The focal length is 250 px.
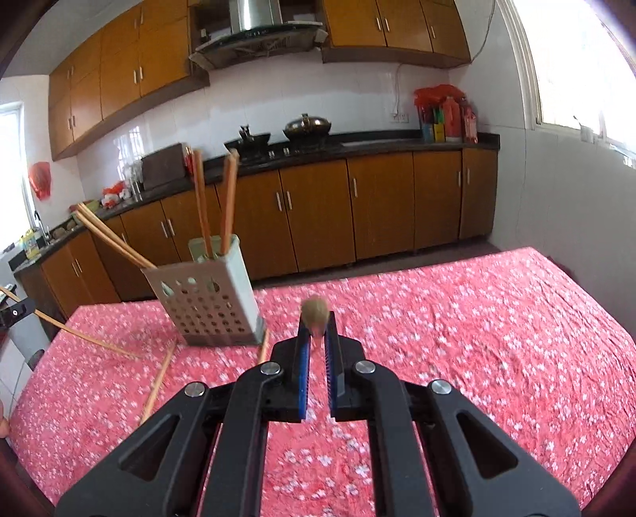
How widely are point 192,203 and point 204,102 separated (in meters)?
0.938

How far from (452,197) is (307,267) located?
3.668ft

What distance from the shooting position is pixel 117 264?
4.699ft

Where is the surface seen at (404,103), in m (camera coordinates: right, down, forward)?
(0.730, -1.301, 1.665)

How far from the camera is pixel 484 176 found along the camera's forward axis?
1414mm

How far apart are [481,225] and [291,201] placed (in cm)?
144.9

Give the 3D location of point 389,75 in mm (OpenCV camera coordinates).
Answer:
(590, -1508, 1545)

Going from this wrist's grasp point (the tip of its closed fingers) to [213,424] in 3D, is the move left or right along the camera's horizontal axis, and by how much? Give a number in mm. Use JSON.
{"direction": "left", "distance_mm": 32}

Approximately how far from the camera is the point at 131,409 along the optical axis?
21.8cm

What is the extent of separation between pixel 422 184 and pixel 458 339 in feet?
4.483

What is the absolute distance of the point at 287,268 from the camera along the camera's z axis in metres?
1.610

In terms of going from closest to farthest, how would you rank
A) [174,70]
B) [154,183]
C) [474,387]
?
[474,387] < [174,70] < [154,183]

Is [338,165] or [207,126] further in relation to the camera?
[207,126]

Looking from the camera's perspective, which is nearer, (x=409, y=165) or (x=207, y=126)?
(x=409, y=165)

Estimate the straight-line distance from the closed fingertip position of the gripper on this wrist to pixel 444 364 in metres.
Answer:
0.221

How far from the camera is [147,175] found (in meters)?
1.624

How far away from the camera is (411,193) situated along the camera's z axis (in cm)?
144.8

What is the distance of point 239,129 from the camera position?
5.434 ft

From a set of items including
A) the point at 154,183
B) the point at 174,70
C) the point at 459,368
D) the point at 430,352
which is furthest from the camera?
the point at 154,183

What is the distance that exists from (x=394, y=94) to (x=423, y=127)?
0.374 metres

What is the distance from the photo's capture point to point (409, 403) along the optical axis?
0.203 ft

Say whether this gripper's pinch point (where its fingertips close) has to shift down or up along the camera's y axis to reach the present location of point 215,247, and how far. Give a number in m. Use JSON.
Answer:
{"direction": "up", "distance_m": 0.051}

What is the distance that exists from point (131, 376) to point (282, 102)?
1921mm

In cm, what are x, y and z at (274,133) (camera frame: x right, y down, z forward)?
(-33.6, -97.0, 170.5)

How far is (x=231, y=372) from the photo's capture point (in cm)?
28.8

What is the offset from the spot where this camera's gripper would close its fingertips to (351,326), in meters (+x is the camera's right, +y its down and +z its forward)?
(0.048, 0.061, 0.215)

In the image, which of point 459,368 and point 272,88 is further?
point 272,88
